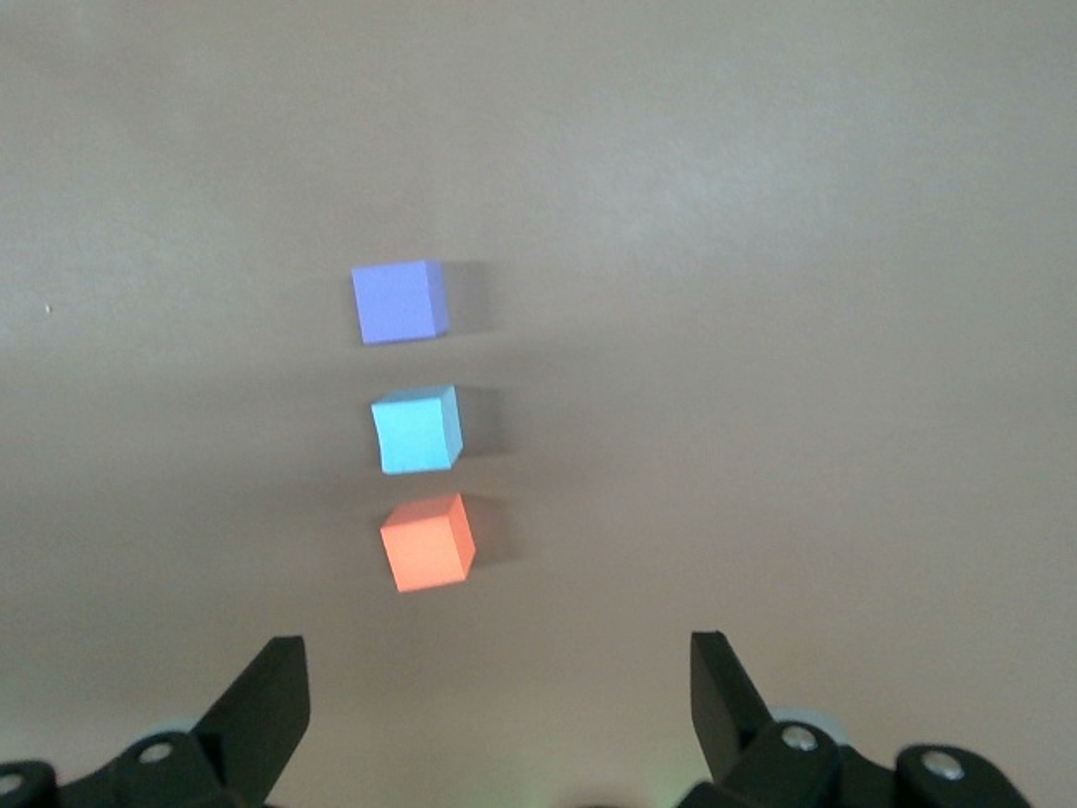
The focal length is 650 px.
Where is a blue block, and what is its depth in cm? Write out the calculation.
Pixel: (401, 307)
Opposite edges: (396, 265), (405, 340)
Span in pixels = sqrt((405 - 396)^2 + (340 - 265)^2) = 76 px
True span ≈ 5.9 cm
Depth = focal length * true span / span in pixels = 650 * 5.9 / 76 = 50.5 cm
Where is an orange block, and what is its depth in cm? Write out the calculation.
Pixel: (428, 539)
Opposite edges: (386, 551), (472, 535)
Span in pixels = sqrt((472 - 386)^2 + (551 - 535)^2) = 87 px
True span ≈ 7.9 cm
Depth = focal length * true span / span in pixels = 650 * 7.9 / 87 = 59.0 cm
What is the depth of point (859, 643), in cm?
62.8
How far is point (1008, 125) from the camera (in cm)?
52.0
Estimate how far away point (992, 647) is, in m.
0.622
